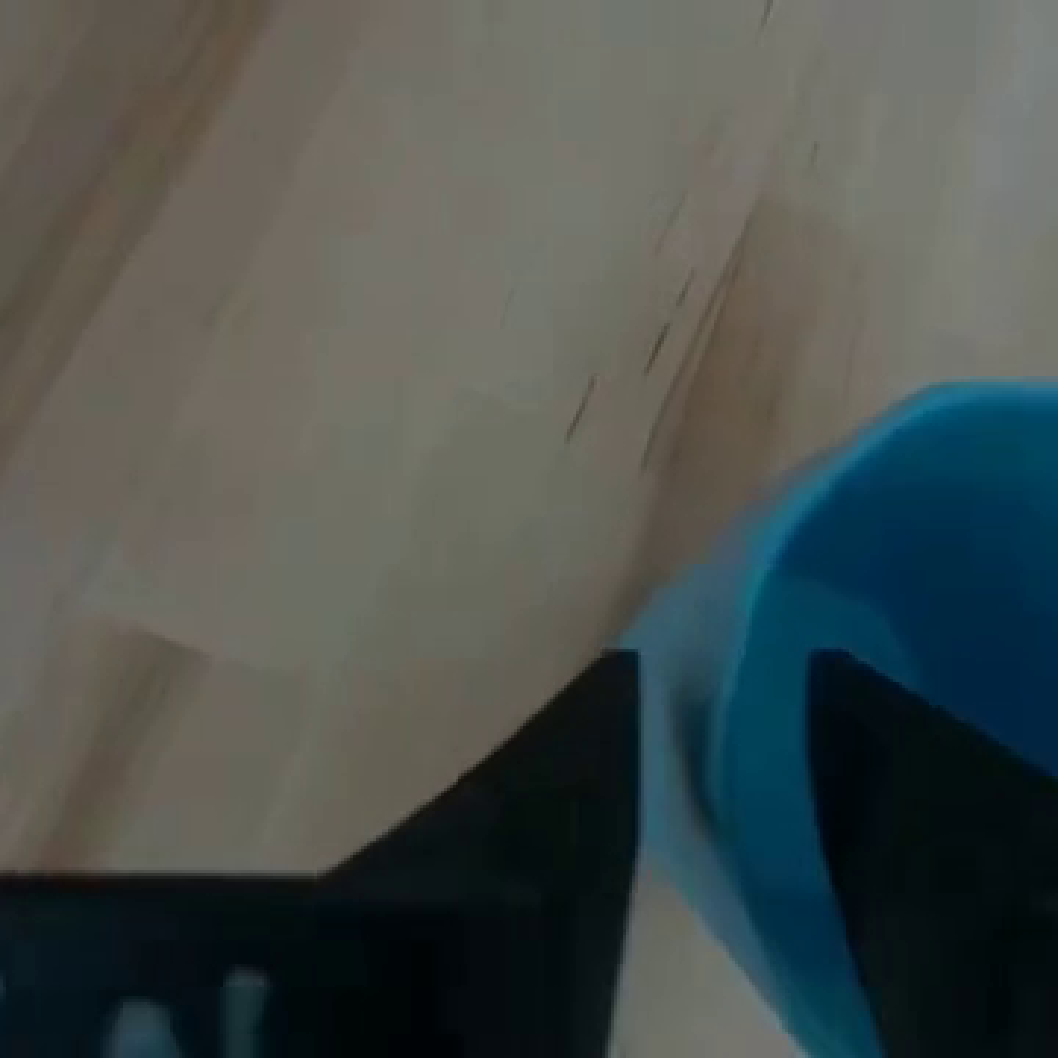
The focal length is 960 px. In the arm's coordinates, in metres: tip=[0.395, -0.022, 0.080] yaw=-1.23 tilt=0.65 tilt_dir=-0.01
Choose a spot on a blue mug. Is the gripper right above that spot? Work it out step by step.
Blue mug: at (1041, 545)
Spot straight below the gripper: (596, 740)
Error right in the picture ≈ 0.055 m
Error up in the picture ≈ 0.026 m
Picture right, in the arm's axes = (cos(yaw), sin(yaw)) = (cos(-1.23), sin(-1.23)) = (0.334, -0.942)
Picture up, in the arm's axes = (-sin(yaw), cos(yaw)) = (0.942, 0.334)
Move = error right * picture right + error up * picture up = 0.055 * (0.334, -0.942) + 0.026 * (0.942, 0.334) = (0.043, -0.043) m
Goal = tip + move = (0.395, -0.022) + (0.043, -0.043) = (0.438, -0.065) m
Length of the move = sqrt(0.043^2 + (-0.043)^2) = 0.061 m
Lined up (within 0.02 m)? 0.061 >= 0.02, so no
